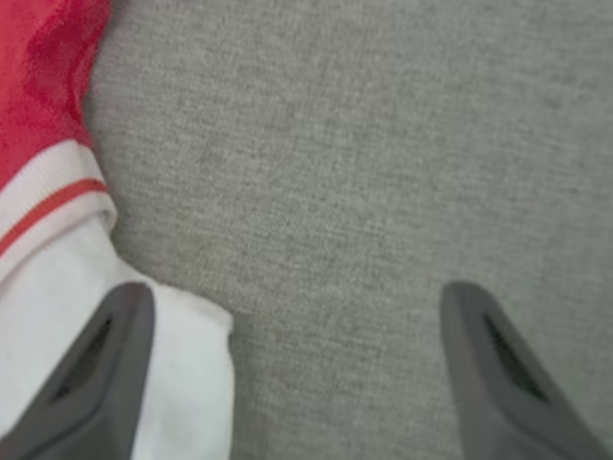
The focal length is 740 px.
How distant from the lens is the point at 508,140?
6.86 inches

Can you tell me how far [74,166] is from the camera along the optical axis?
172 millimetres

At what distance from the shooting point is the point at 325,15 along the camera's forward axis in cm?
18.7

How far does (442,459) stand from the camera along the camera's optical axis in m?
0.160

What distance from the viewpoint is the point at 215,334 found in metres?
0.158

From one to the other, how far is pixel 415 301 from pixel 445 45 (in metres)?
0.063

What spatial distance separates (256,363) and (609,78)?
0.107 metres

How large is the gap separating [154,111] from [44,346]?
6.3 cm

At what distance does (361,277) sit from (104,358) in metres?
0.088

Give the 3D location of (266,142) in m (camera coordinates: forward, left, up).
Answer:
(0.180, 0.010, 0.021)

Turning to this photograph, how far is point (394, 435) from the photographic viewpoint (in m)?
0.162

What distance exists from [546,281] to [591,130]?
38 mm

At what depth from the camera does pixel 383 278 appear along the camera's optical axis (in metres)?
0.170

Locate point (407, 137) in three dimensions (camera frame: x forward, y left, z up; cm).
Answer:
(17.7, -2.4, 2.2)

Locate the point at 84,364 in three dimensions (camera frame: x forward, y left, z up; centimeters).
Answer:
(9.0, 2.8, -1.7)

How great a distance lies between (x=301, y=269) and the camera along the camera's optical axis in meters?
0.172

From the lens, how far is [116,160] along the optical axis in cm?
18.2
